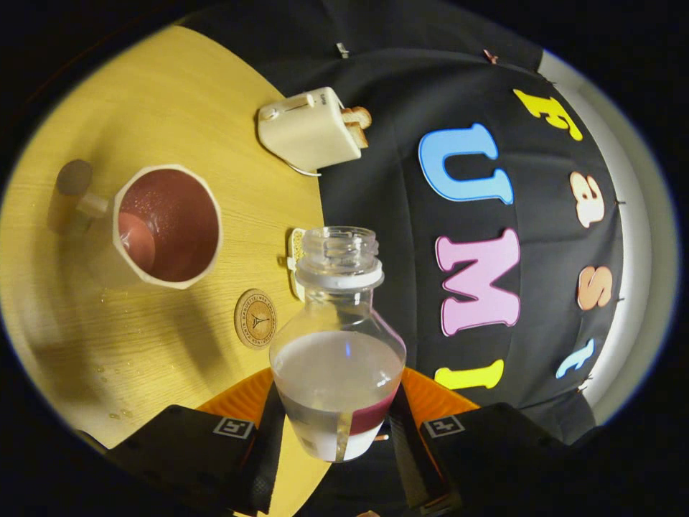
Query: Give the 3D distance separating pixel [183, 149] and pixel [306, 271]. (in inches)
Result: 11.6
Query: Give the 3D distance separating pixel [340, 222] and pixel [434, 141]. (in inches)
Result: 17.4
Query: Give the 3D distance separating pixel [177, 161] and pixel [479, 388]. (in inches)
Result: 46.6
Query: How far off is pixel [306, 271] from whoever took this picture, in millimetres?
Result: 79
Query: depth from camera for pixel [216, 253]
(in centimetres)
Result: 14.3
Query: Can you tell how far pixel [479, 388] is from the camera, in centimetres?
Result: 70.9
